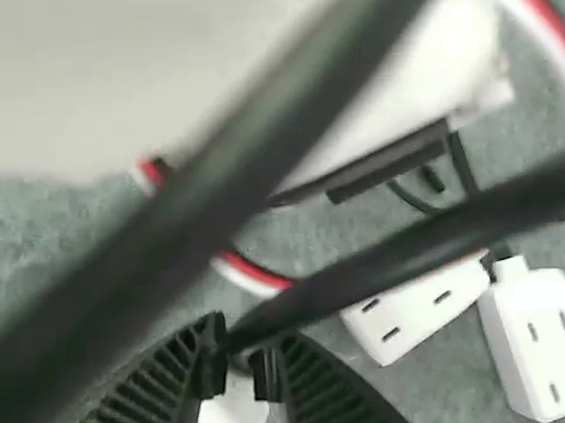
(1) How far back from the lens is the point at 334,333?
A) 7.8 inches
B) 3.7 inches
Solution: A)
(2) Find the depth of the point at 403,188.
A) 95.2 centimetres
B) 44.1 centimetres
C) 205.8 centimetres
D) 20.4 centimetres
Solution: D)
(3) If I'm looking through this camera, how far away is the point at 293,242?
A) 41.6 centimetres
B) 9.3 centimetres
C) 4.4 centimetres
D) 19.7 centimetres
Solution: D)
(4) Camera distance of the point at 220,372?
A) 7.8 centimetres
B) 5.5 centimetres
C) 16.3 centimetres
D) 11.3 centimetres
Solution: D)
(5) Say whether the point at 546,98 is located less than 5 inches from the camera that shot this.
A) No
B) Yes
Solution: A)
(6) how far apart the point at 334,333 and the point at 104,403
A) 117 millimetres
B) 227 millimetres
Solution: A)
